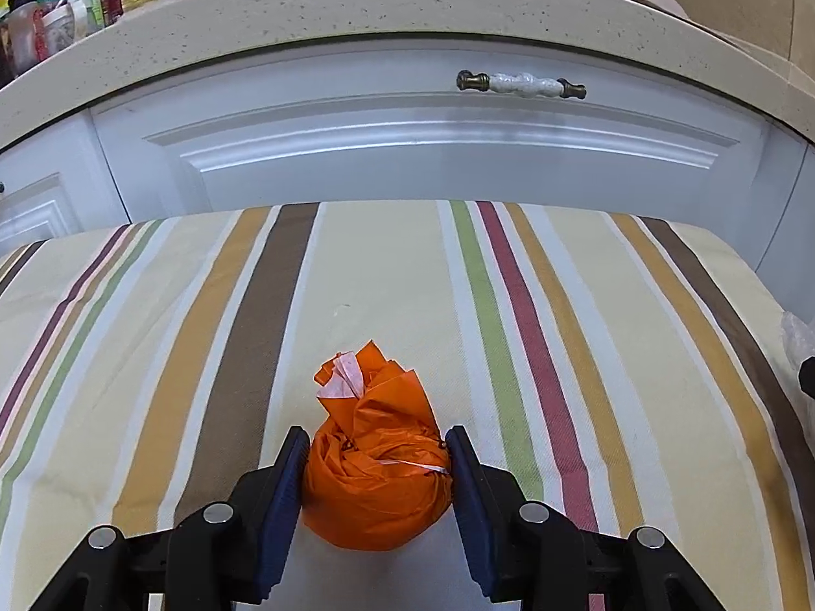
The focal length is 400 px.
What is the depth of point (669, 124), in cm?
29.9
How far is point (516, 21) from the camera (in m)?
0.226
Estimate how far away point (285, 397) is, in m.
0.169
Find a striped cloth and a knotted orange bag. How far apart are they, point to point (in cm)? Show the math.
Striped cloth: at (112, 375), depth ~ 18.0 cm
Knotted orange bag: at (375, 489), depth ~ 8.8 cm
Difference across the image ~ 14.3 cm
Depth difference = 18.0 - 8.8 = 9.2 cm
Straight-line distance = sqrt(difference across the image**2 + depth difference**2) = sqrt(14.3**2 + 9.2**2) = 17.0 cm
